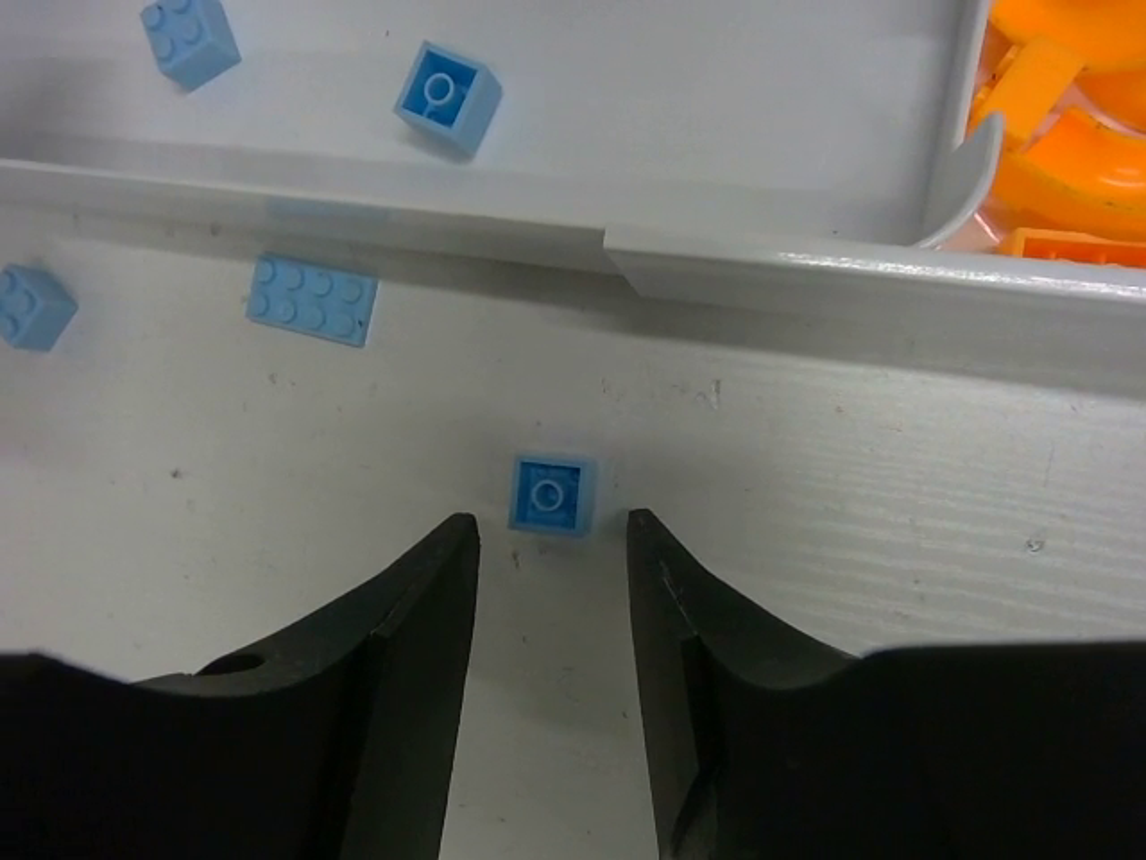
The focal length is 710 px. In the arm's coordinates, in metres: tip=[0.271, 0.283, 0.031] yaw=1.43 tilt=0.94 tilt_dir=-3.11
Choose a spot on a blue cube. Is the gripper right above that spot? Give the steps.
Blue cube: at (188, 31)
Spot straight below the gripper: (551, 526)
Offset right in the picture: about -0.079 m
Offset up in the picture: about 0.112 m
Picture right, in the arm's axes = (cos(yaw), sin(yaw)) = (cos(1.43), sin(1.43)) = (0.140, 0.990)
Picture up, in the arm's axes = (-sin(yaw), cos(yaw)) = (-0.990, 0.140)
Move = offset right * picture right + offset up * picture up = -0.079 * (0.140, 0.990) + 0.112 * (-0.990, 0.140) = (-0.122, -0.063) m
Goal = tip + move = (0.271, 0.283) + (-0.122, -0.063) = (0.149, 0.220) m
Length of the move = sqrt((-0.122)^2 + (-0.063)^2) = 0.137 m
Lined up (within 0.02 m)? 0.137 >= 0.02, so no
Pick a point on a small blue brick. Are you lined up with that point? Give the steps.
Small blue brick: at (452, 94)
Spot straight below the gripper: (551, 526)
Offset right in the picture: about -0.016 m
Offset up in the picture: about 0.089 m
Picture right, in the arm's axes = (cos(yaw), sin(yaw)) = (cos(1.43), sin(1.43)) = (0.140, 0.990)
Picture up, in the arm's axes = (-sin(yaw), cos(yaw)) = (-0.990, 0.140)
Move = offset right * picture right + offset up * picture up = -0.016 * (0.140, 0.990) + 0.089 * (-0.990, 0.140) = (-0.090, -0.003) m
Goal = tip + move = (0.271, 0.283) + (-0.090, -0.003) = (0.181, 0.280) m
Length of the move = sqrt((-0.090)^2 + (-0.003)^2) = 0.090 m
Lined up (within 0.02 m)? 0.090 >= 0.02, so no
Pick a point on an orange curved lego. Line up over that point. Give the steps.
Orange curved lego: at (1080, 178)
Spot straight below the gripper: (551, 526)
Offset right in the picture: about 0.097 m
Offset up in the picture: about 0.060 m
Picture right, in the arm's axes = (cos(yaw), sin(yaw)) = (cos(1.43), sin(1.43)) = (0.140, 0.990)
Picture up, in the arm's axes = (-sin(yaw), cos(yaw)) = (-0.990, 0.140)
Move = offset right * picture right + offset up * picture up = 0.097 * (0.140, 0.990) + 0.060 * (-0.990, 0.140) = (-0.046, 0.104) m
Goal = tip + move = (0.271, 0.283) + (-0.046, 0.104) = (0.225, 0.387) m
Length of the move = sqrt((-0.046)^2 + 0.104^2) = 0.114 m
Lined up before moving (within 0.02 m)? 0.114 >= 0.02, so no
